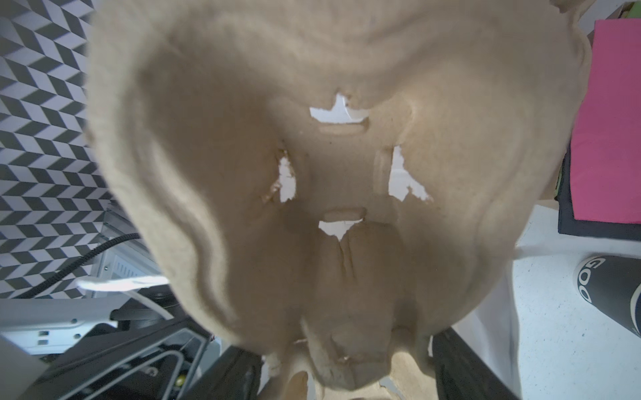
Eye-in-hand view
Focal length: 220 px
Which has the larger distance to the camera, the spot at (89, 153) or the spot at (506, 147)?
spot at (89, 153)
Range to the spot at (76, 131)? Use m.
0.407
Estimate how far from the lens the spot at (135, 145) is. Use m.
0.047
I want to know how far the spot at (500, 270) is from the camera. Use m.
0.069
How big is the depth gap between the spot at (569, 357) and the spot at (78, 369)? Use m.
0.188
What distance separates the spot at (89, 153) from the spot at (569, 357)? Use m.
0.852
